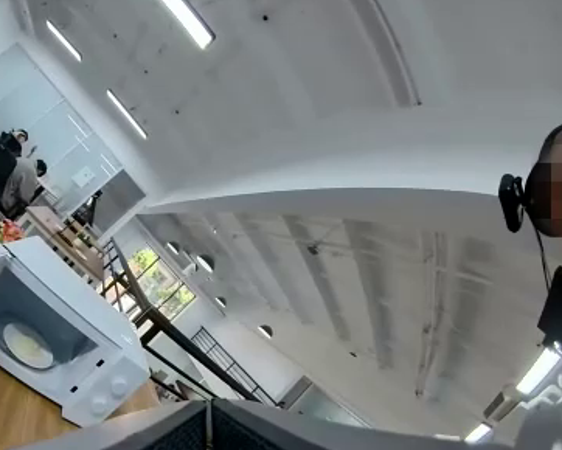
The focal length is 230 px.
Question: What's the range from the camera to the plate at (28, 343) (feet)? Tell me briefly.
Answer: The camera is 1.0 ft from the plate at (28, 343).

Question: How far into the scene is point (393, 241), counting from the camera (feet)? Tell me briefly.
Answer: I'd estimate 9.9 ft.

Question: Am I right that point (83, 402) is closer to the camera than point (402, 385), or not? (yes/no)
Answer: yes

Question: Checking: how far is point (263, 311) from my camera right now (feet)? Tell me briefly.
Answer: About 20.0 ft.

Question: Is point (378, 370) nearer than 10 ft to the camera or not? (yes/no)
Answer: no

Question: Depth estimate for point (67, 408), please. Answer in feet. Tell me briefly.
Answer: It's 0.9 ft away.

